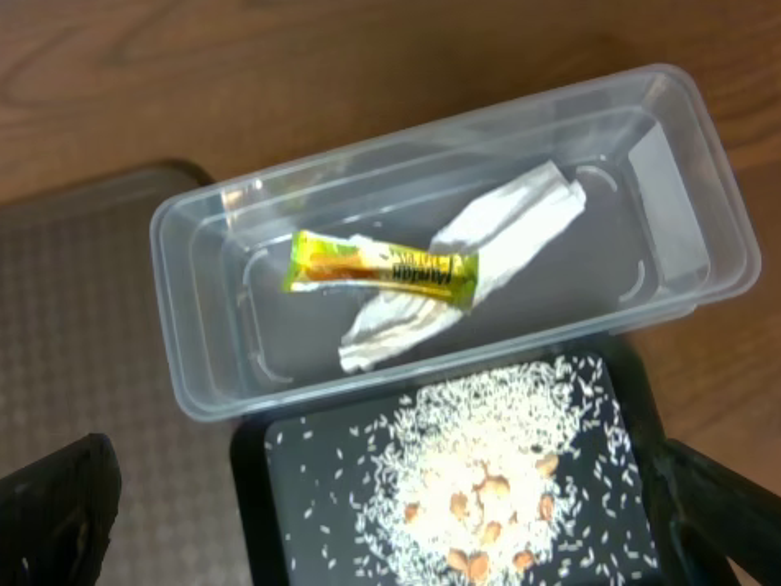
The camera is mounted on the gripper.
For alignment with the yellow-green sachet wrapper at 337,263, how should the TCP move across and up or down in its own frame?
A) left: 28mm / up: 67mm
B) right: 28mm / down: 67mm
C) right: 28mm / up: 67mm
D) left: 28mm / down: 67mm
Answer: D
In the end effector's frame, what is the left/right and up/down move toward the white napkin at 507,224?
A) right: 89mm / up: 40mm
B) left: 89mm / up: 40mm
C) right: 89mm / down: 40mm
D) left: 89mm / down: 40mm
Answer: C
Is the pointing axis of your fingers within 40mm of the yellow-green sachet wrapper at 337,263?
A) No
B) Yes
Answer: A
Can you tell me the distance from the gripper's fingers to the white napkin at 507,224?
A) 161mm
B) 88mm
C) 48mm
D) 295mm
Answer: D
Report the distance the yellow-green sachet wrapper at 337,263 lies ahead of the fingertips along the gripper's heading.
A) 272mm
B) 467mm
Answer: A
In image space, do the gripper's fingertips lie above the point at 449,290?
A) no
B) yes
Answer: A
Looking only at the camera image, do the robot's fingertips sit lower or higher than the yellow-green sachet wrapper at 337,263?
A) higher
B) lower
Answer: B
